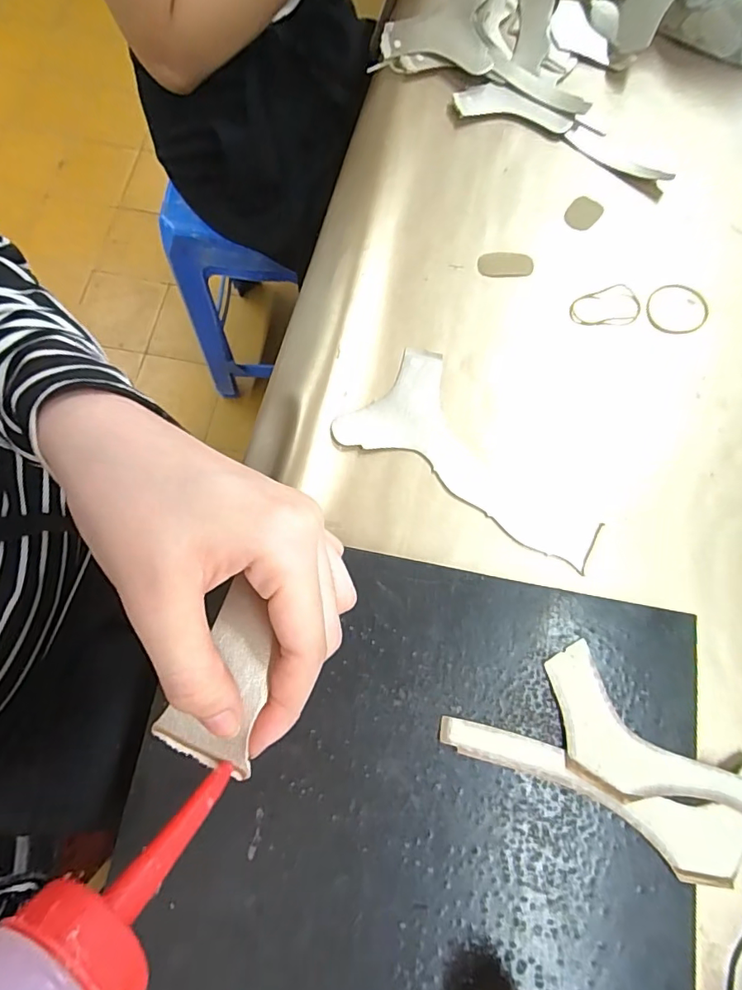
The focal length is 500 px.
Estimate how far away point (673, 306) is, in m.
0.37
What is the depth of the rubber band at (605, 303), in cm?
37.2
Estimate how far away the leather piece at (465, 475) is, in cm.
34.3
